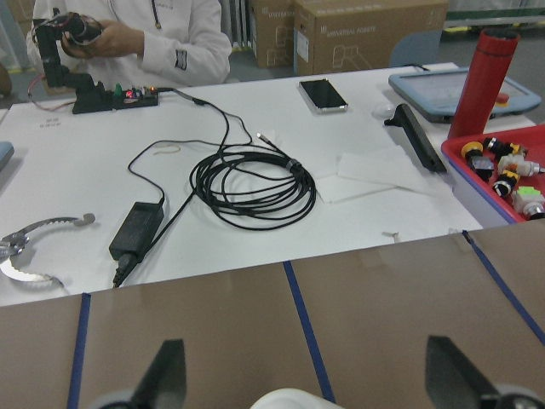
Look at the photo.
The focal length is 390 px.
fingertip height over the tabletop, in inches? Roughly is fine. ~12 inches
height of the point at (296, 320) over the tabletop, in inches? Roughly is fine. ~3 inches
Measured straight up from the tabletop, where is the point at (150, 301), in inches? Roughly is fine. ~3 inches
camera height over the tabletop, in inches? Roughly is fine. ~18 inches
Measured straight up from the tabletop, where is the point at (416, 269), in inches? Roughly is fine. ~3 inches
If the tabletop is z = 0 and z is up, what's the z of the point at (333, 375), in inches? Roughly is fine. ~3 inches
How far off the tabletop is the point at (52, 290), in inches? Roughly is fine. ~0 inches
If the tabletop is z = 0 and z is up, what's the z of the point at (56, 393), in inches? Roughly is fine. ~3 inches
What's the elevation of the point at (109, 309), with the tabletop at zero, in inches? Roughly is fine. ~3 inches
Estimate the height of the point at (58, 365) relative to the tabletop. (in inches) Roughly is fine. ~3 inches
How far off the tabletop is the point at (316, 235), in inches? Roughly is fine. ~0 inches
